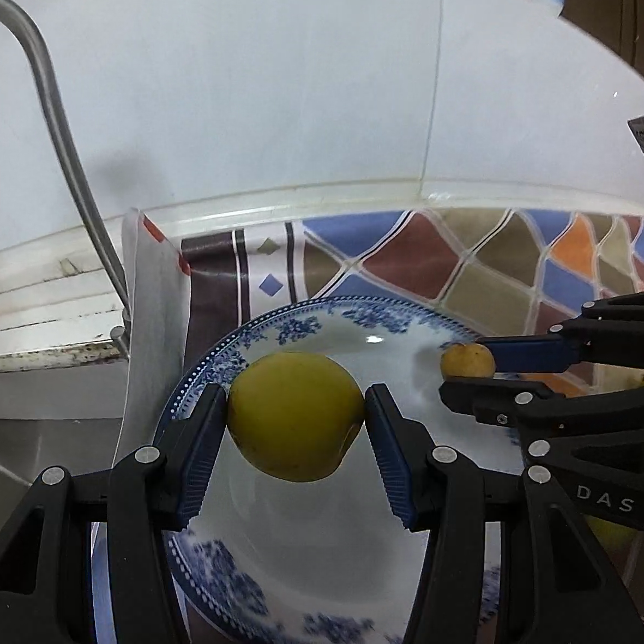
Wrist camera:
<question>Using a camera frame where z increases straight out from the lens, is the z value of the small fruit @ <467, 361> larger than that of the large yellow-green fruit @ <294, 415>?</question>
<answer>yes</answer>
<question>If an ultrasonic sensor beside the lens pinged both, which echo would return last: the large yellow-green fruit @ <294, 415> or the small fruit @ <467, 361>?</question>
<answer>the small fruit</answer>
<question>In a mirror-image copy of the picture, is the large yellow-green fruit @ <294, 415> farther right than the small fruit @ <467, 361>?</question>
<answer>yes</answer>
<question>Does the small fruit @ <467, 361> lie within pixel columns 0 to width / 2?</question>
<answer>no</answer>
